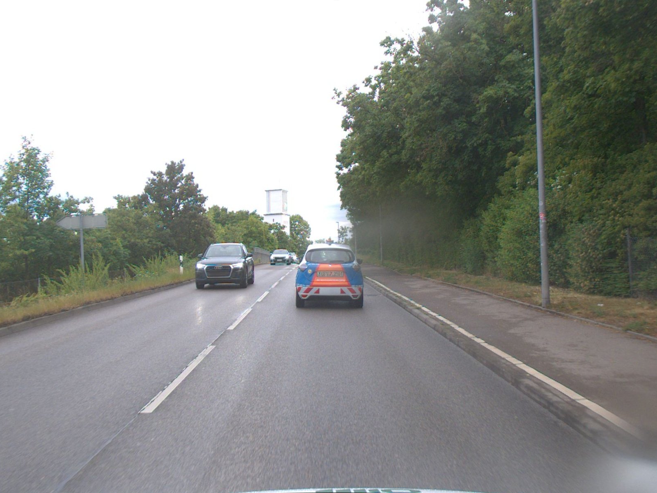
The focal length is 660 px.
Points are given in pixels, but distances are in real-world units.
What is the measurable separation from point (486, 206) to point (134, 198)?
20255mm

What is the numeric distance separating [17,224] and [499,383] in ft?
83.3

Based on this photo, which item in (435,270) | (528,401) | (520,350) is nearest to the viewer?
(528,401)

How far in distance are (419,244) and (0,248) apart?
23379 millimetres

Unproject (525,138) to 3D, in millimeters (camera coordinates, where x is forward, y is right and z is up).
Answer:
(21888, 6534, 3416)

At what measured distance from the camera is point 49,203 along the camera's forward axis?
3005 centimetres

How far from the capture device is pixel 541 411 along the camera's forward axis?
20.5ft

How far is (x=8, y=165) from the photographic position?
2971 cm

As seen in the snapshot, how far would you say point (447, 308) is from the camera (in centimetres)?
1468

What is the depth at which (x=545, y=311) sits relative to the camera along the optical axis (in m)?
13.2

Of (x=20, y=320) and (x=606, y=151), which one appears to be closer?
(x=20, y=320)

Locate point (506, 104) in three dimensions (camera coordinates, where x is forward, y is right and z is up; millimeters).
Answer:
(26358, 7100, 5393)

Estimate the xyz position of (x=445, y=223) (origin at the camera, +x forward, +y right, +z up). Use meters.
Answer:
(35.35, 6.27, 1.17)

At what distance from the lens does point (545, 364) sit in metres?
7.86

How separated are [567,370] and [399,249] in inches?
1687

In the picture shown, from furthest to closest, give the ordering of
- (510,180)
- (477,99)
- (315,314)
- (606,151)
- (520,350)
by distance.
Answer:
(477,99), (510,180), (606,151), (315,314), (520,350)

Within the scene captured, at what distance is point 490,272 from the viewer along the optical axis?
24442mm

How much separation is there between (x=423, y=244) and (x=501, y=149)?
1453 cm

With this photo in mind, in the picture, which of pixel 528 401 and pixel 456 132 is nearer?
pixel 528 401

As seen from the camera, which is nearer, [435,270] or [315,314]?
[315,314]

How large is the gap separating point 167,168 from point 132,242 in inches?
233

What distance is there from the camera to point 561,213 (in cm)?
1750

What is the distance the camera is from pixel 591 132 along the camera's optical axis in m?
17.1
